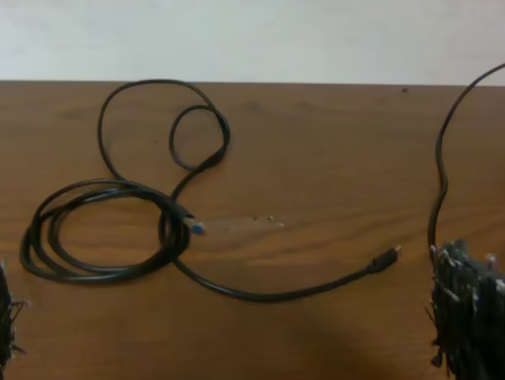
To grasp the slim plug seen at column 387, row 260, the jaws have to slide right.
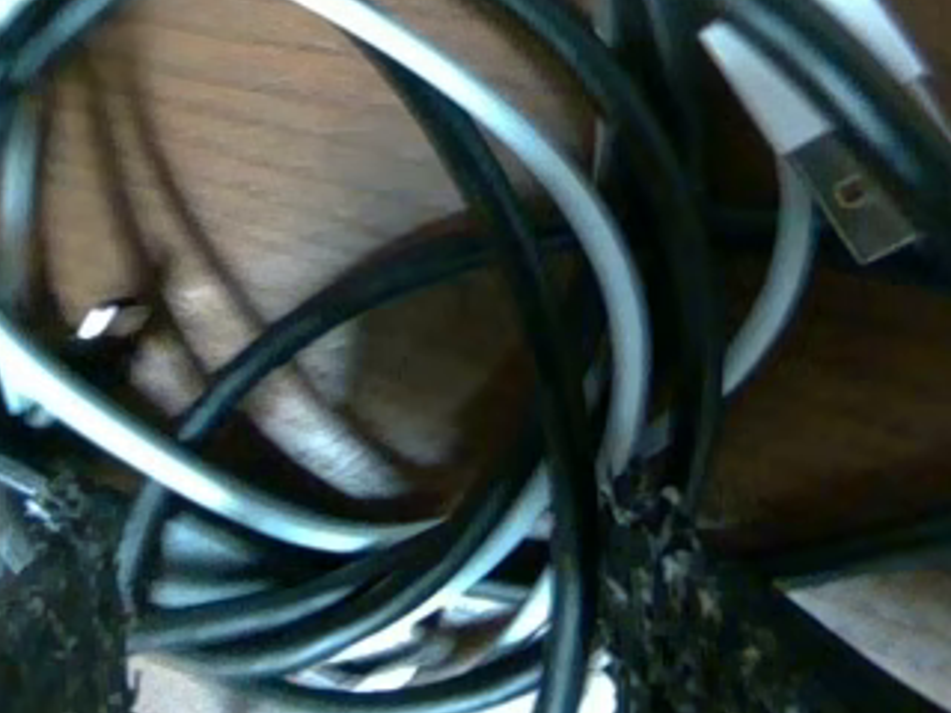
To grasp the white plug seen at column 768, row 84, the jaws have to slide right.
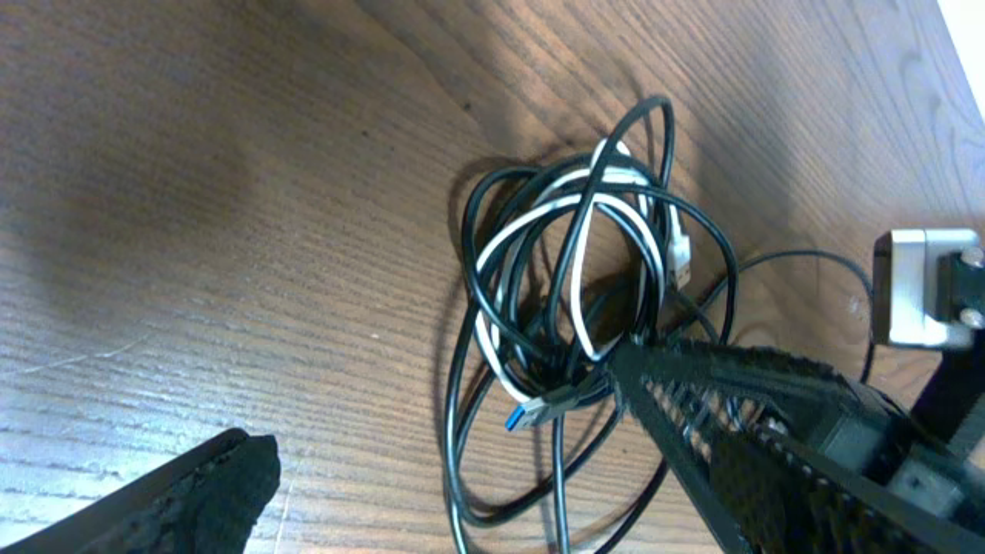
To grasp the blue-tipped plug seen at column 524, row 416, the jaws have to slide right.
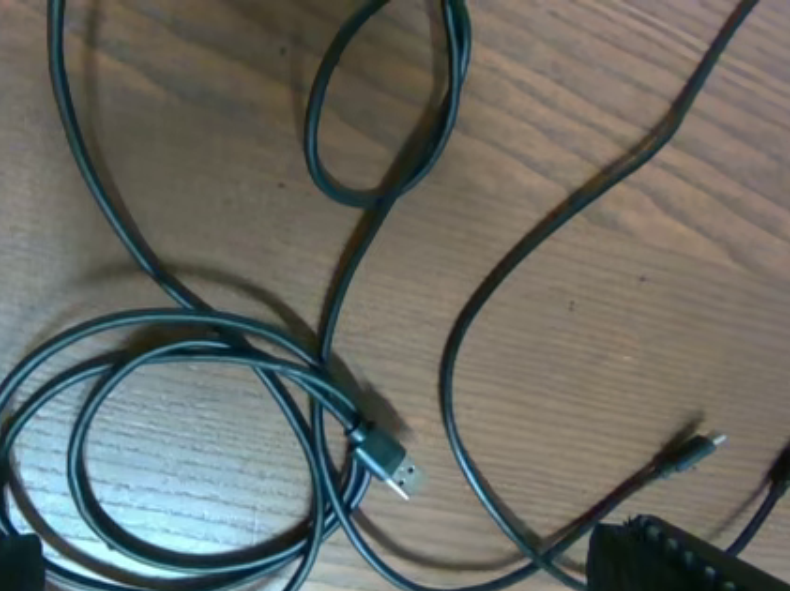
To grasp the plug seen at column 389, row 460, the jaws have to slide right.
